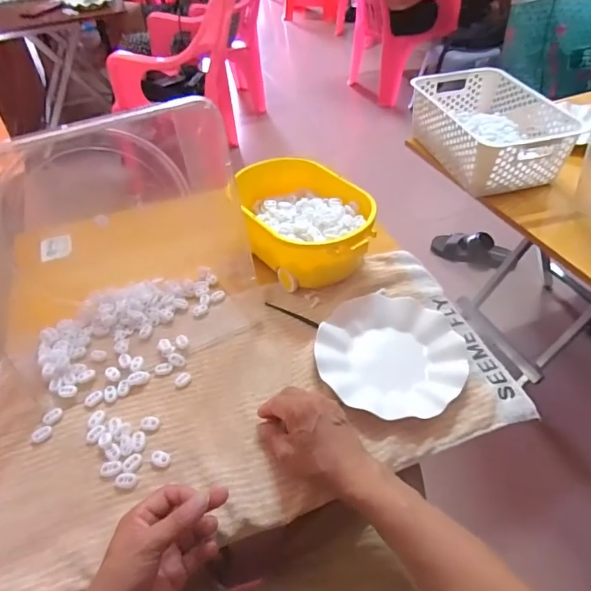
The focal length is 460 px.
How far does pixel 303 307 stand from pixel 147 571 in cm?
37.3

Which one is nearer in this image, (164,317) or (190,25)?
(164,317)

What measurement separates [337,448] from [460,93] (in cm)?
86.2

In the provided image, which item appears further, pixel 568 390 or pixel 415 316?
pixel 568 390

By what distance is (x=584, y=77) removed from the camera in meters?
1.664

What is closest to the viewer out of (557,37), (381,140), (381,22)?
(557,37)

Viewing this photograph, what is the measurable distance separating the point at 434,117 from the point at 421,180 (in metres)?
1.237

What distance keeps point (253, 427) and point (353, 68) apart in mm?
2457

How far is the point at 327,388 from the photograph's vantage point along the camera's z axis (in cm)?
54.8

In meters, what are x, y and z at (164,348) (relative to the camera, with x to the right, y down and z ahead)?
(-0.170, 0.069, 0.595)

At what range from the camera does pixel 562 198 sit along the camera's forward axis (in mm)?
857

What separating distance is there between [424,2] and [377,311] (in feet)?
6.442

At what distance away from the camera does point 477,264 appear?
1.439 metres

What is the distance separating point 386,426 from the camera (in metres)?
0.531

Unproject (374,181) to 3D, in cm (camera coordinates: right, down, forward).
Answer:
(37.2, -53.6, 215.6)

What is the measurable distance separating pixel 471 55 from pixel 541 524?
73.84 inches

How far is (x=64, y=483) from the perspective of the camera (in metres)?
0.486

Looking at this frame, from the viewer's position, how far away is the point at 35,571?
0.431 m

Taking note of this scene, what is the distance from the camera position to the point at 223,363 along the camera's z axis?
1.942 feet

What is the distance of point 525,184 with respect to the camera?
0.829 m

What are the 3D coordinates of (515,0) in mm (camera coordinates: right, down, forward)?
(742, -996, 1552)

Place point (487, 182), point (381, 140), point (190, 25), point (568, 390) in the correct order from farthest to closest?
point (381, 140) > point (190, 25) > point (568, 390) > point (487, 182)
